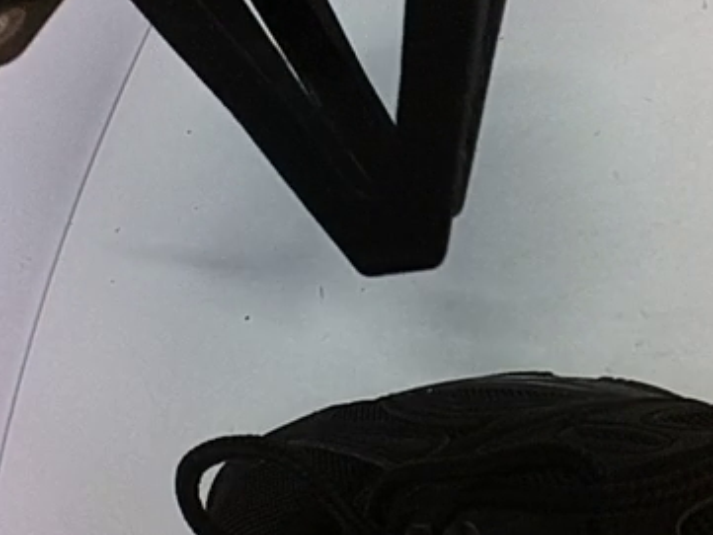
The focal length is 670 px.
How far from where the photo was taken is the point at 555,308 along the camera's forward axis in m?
0.218

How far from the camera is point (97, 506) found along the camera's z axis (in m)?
0.377

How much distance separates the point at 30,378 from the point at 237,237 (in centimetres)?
27.3

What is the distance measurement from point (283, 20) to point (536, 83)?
160 mm

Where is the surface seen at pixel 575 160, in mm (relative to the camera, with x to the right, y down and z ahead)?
(78, -38, 230)

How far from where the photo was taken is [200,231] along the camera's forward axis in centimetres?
38.4

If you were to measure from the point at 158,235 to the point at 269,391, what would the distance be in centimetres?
16.3

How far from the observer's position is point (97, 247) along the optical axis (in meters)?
0.481

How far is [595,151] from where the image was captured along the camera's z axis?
0.225 meters

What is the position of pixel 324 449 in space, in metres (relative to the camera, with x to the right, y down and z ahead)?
(-0.010, 0.052, 0.189)

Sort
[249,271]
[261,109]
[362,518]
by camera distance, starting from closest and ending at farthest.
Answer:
[261,109] < [362,518] < [249,271]

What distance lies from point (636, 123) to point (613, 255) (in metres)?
0.049

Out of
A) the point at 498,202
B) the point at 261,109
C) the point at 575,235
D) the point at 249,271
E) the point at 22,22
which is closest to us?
the point at 261,109

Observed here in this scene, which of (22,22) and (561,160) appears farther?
(561,160)

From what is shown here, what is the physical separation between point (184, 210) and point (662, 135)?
0.289 metres

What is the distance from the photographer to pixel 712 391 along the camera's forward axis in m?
0.173

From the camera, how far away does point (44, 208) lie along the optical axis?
570 millimetres

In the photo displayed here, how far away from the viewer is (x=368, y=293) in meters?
0.279

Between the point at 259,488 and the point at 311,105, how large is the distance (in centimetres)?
13.3

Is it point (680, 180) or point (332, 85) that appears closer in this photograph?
point (332, 85)

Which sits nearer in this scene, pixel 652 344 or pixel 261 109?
pixel 261 109

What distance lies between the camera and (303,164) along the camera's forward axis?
0.104 meters

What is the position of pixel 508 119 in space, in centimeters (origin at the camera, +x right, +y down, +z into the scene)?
(6.0, -5.9, 25.7)
